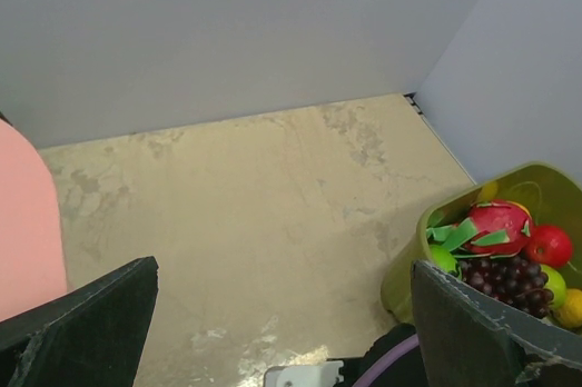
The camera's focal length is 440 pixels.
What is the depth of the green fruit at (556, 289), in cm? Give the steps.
Actual span ≈ 6.3 cm
Endpoints: (551, 267), (560, 306)
Apparent span = √((560 − 551)² + (306 − 267)²) = 40 px
Distance from the camera = focal length × actual span / apparent span = 440 × 6.3 / 40 = 69.3 cm
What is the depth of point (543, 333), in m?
0.083
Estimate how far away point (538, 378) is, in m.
0.068
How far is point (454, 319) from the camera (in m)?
0.104
